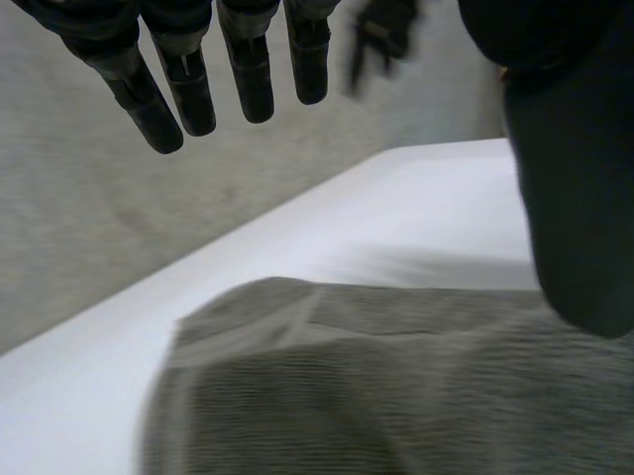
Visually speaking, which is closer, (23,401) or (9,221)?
(23,401)

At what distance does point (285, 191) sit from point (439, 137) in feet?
1.747

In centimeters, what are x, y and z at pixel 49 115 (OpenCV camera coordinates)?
(-40.1, -18.8, 57.4)

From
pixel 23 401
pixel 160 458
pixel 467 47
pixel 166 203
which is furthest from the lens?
pixel 467 47

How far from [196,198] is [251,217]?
11.8 centimetres

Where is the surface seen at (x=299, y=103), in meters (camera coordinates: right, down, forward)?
(-0.039, -0.293, 0.827)

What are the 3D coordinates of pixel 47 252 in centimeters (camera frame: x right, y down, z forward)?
(-41.9, 1.9, 59.6)

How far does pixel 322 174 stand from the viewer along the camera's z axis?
2.910 ft

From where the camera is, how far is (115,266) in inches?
25.84

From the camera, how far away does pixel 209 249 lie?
70.9 centimetres

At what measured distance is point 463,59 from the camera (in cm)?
112.6

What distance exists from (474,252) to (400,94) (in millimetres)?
717

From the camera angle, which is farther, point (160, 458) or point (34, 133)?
point (34, 133)

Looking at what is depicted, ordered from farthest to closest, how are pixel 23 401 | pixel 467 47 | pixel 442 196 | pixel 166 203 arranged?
pixel 467 47 > pixel 166 203 > pixel 442 196 > pixel 23 401

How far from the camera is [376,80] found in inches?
37.05

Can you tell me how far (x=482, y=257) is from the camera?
0.384 meters

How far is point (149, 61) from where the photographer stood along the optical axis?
0.642m

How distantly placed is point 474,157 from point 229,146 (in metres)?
0.452

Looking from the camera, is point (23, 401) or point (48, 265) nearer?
point (23, 401)

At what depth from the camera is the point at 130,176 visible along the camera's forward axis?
2.141ft

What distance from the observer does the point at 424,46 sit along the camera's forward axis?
1025 millimetres

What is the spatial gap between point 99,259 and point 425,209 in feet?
1.725

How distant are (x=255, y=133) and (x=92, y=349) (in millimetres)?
485
